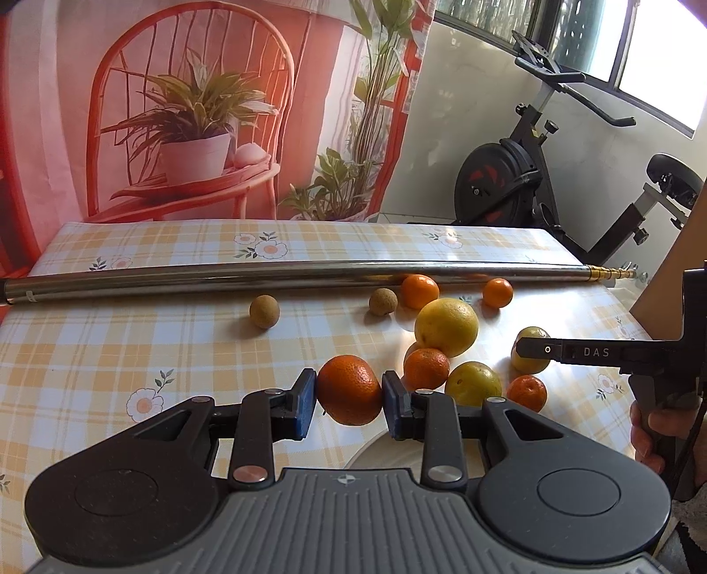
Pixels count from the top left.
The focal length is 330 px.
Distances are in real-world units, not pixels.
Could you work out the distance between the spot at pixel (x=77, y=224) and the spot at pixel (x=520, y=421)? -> 555 mm.
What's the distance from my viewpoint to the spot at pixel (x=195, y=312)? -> 287 mm.
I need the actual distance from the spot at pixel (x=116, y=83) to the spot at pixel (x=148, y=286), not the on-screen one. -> 337 mm.
